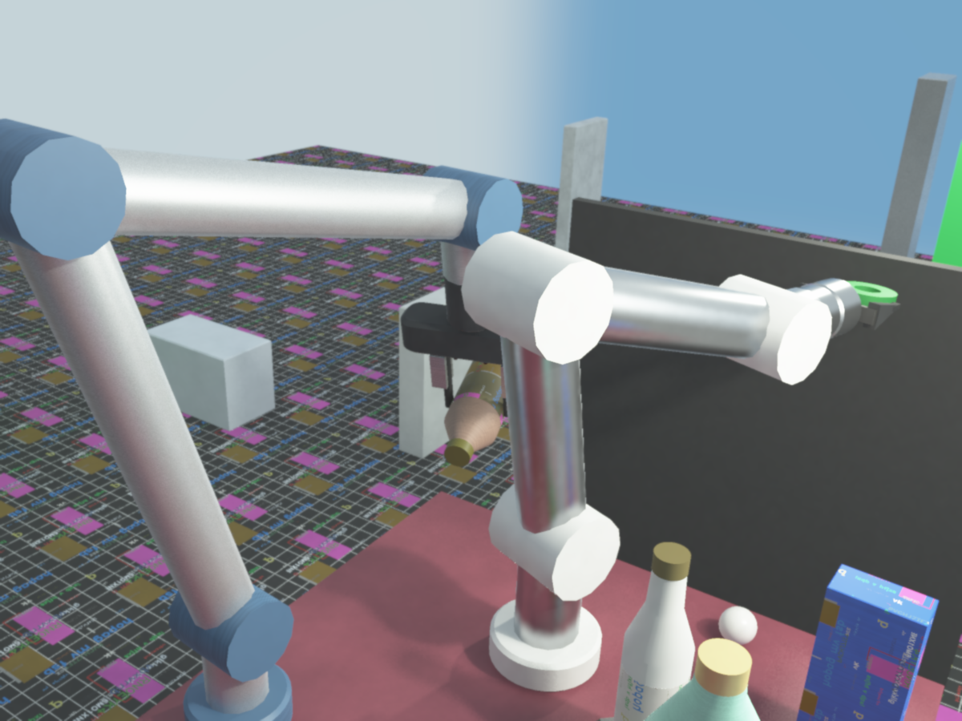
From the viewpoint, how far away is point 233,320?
3.663 meters

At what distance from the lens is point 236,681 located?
0.825 metres

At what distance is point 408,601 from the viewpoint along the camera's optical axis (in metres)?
1.048

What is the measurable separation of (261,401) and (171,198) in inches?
92.94

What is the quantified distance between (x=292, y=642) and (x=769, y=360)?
572mm

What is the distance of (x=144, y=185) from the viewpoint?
1.994 feet

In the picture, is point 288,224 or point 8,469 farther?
point 8,469

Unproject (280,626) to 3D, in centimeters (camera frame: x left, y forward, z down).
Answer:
(17.8, 82.6, 23.8)

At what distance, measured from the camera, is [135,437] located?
2.187 feet

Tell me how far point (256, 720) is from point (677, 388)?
32.04 inches

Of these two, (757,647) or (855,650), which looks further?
(757,647)

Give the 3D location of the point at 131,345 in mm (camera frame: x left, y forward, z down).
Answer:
(239, 634, -10)

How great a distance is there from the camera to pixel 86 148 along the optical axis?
55.7cm

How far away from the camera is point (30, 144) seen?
53.9cm

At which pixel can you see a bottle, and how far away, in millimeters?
(474, 413), 1018 millimeters

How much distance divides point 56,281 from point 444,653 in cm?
57.4

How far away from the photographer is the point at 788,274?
4.137ft
